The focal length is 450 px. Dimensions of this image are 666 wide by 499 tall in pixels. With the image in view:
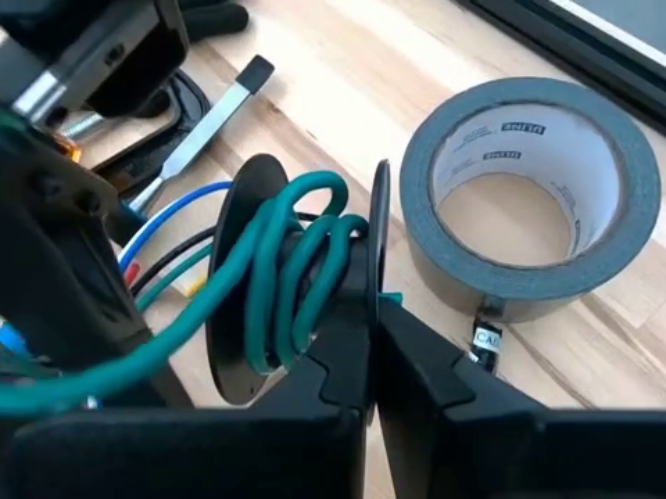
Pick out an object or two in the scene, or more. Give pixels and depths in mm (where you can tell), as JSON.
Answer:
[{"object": "teal cord", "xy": [287, 284]}, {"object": "grey duct tape roll", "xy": [526, 187], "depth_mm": 270}]

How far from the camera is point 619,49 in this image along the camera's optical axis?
0.26 metres

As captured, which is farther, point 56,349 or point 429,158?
point 429,158

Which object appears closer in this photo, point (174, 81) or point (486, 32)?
point (486, 32)

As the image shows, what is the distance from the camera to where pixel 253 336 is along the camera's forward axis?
0.12 meters

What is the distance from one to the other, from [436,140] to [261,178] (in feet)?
0.36

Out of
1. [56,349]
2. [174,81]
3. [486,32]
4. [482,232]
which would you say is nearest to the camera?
[56,349]

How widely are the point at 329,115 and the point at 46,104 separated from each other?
23.0cm

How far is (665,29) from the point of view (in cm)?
28.5

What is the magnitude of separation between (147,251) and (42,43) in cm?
22.1

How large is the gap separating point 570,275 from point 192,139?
249mm

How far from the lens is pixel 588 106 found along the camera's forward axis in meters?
0.20

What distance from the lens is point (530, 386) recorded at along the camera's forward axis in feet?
0.79

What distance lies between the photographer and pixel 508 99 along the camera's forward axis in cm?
21.0

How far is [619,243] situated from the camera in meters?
0.18

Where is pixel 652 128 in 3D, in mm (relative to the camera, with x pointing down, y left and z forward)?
(-72, -188, 266)

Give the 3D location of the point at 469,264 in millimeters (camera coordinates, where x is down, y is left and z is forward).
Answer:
(6, -58, 192)

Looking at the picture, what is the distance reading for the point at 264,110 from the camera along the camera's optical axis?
327 mm
